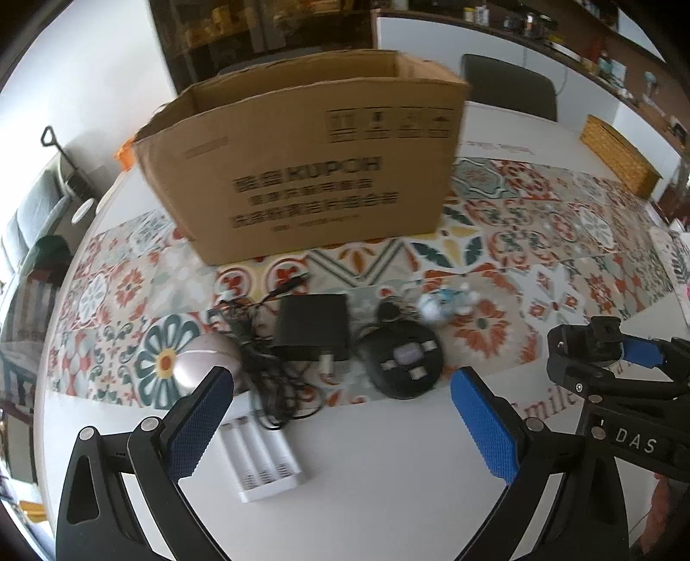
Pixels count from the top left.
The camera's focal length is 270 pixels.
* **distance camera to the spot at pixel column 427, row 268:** 9 in
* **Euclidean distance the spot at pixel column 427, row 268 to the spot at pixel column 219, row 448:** 9 in
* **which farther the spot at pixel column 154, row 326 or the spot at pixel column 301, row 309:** The spot at pixel column 154, row 326
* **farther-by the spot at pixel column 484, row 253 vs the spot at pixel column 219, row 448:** 3 in
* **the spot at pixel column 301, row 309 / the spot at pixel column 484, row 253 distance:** 7 in
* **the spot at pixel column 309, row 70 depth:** 8 in
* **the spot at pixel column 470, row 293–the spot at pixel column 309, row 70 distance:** 10 in
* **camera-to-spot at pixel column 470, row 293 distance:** 7 in
